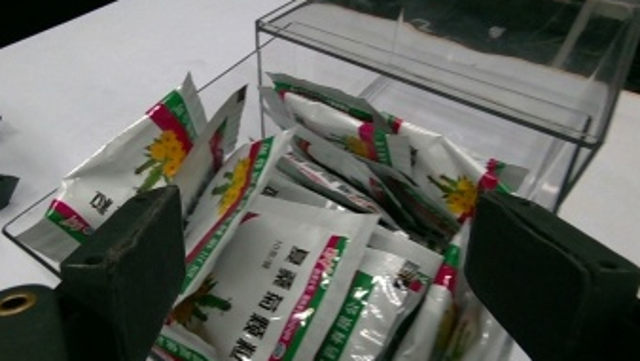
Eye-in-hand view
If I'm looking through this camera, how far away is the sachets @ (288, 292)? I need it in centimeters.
13.5 cm
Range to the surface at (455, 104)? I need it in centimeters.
18.3 cm
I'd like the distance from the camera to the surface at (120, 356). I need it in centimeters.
6.3 cm
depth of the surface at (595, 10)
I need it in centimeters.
28.0 cm
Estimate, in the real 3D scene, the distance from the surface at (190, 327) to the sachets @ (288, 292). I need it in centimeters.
3.7 cm
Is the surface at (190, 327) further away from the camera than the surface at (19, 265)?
no
